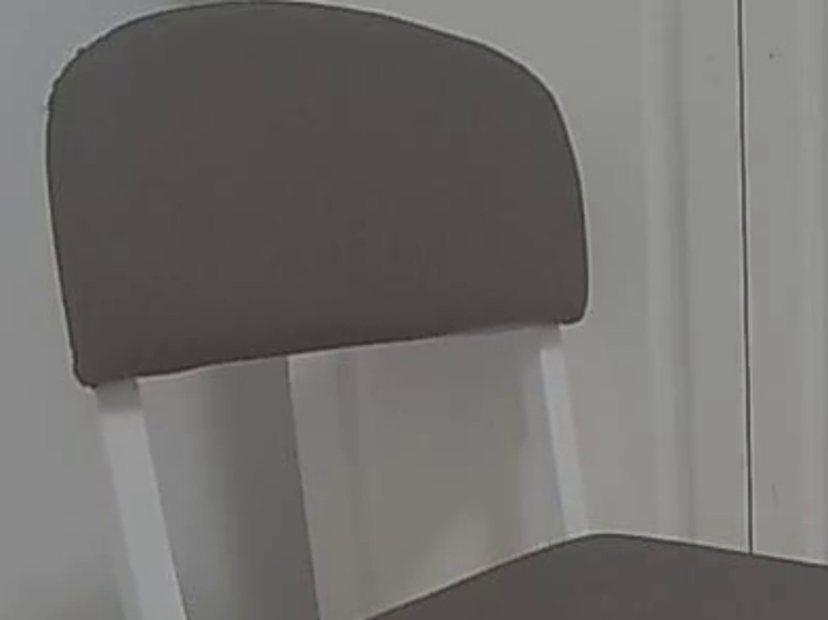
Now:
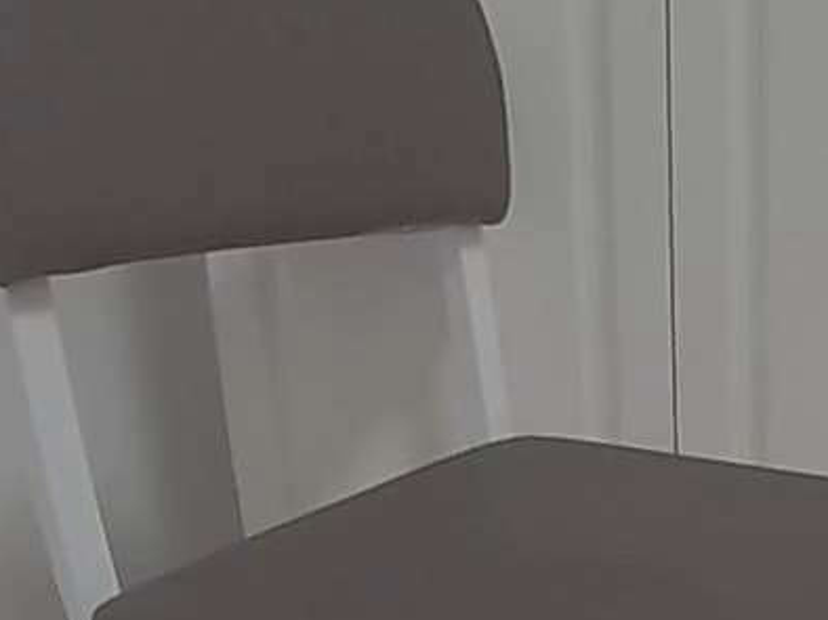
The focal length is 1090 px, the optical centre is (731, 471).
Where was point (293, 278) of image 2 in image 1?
[372, 377]
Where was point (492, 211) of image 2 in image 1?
[571, 311]
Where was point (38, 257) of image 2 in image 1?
[128, 360]
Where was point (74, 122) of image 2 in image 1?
[165, 229]
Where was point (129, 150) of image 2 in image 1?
[218, 256]
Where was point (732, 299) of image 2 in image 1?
[806, 398]
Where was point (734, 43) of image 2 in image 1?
[807, 145]
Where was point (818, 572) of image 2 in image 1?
out of view
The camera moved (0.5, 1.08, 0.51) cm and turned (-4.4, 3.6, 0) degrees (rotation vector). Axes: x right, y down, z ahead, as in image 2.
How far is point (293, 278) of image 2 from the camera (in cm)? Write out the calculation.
In image 1: (372, 377)
Lens distortion: too large to triangulate
Depth: about 86.1 cm
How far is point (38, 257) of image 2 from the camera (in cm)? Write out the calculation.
In image 1: (128, 360)
Lens distortion: too large to triangulate
Depth: about 47.4 cm
